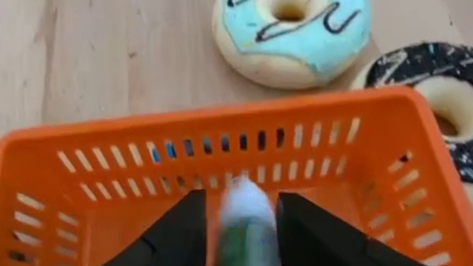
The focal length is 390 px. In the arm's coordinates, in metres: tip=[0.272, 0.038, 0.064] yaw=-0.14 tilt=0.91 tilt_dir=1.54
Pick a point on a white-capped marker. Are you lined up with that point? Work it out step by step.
White-capped marker: at (247, 250)
Where the gripper would land if lowered vertically: (240, 206)
Error right in the image ≈ 0.002 m
Error up in the image ≈ -0.014 m
Image right, in the arm's axes = (cos(yaw), sin(yaw)) = (cos(-0.14), sin(-0.14)) = (0.990, -0.140)
Image up, in the arm's axes = (-sin(yaw), cos(yaw)) = (0.140, 0.990)
Move = error right × image right + error up × image up = 0.002 × (0.990, -0.140) + (-0.014) × (0.140, 0.990) = (0.000, -0.014) m
New position = tip + move = (0.272, 0.038) + (0.000, -0.014) = (0.272, 0.024) m
Distance to move = √(0.000² + (-0.014)²) = 0.014 m
Lined up (within 0.02 m)? 0.014 < 0.02, so yes
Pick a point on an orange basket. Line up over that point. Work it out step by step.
Orange basket: at (120, 162)
Where the gripper would land if lowered vertically: (240, 206)
Error right in the image ≈ -0.047 m
Error up in the image ≈ 0.031 m
Image right, in the arm's axes = (cos(yaw), sin(yaw)) = (cos(-0.14), sin(-0.14)) = (0.990, -0.140)
Image up, in the arm's axes = (-sin(yaw), cos(yaw)) = (0.140, 0.990)
Move = error right × image right + error up × image up = -0.047 × (0.990, -0.140) + 0.031 × (0.140, 0.990) = (-0.042, 0.037) m
New position = tip + move = (0.272, 0.038) + (-0.042, 0.037) = (0.230, 0.075) m
Distance to move = √((-0.042)² + 0.037²) = 0.056 m
Lined up to begin with (within 0.02 m)? 0.056 ≥ 0.02, so no
